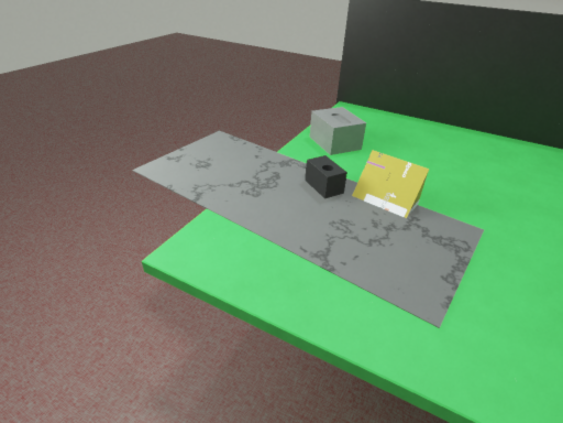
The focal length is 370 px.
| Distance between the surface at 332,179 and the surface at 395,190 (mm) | 128 millimetres |
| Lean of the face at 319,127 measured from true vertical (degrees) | 0° |
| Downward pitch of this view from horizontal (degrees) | 36° |
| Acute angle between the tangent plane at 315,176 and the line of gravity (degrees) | 0° |
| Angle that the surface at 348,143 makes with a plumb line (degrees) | 0° |
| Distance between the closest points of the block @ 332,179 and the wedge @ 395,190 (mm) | 18 millimetres |
